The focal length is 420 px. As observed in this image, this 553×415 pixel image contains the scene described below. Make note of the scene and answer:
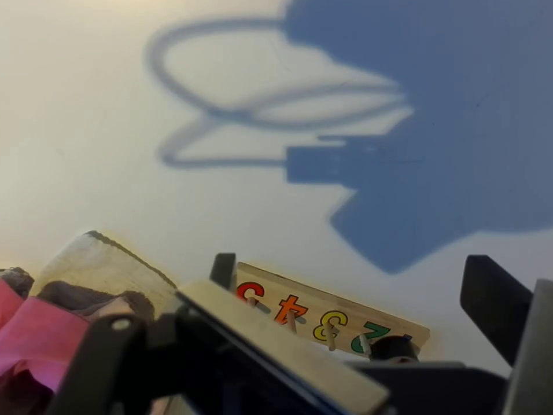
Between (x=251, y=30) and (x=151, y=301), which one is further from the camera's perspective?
(x=151, y=301)

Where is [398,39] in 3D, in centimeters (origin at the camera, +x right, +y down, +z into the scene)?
(8.6, -11.9, 30.1)

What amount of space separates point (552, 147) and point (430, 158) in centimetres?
9.8

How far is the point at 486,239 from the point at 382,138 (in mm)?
145

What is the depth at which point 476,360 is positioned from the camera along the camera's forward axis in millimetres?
469

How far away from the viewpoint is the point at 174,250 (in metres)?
0.379

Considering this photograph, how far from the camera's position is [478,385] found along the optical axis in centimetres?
8.8

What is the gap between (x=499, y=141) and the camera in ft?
1.117

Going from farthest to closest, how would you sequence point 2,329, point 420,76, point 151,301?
1. point 151,301
2. point 2,329
3. point 420,76

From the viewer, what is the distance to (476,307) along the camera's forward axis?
0.506 ft

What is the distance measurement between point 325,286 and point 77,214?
0.232 metres

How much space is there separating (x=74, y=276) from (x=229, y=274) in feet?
0.990

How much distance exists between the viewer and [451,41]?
0.303 meters

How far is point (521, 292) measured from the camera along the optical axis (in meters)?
0.132

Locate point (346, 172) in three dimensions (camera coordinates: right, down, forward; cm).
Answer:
(5.7, -2.9, 34.8)

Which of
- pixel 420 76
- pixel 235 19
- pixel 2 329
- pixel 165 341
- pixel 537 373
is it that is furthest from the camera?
pixel 2 329

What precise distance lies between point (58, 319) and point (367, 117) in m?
0.295

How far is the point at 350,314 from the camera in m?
0.410

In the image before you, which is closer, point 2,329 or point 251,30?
point 251,30

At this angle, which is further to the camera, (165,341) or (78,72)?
(78,72)

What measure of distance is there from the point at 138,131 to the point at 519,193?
31.8cm

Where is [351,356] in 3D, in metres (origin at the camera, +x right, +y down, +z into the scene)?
(0.079, 0.156, 0.444)

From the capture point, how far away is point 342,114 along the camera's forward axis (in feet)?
1.065
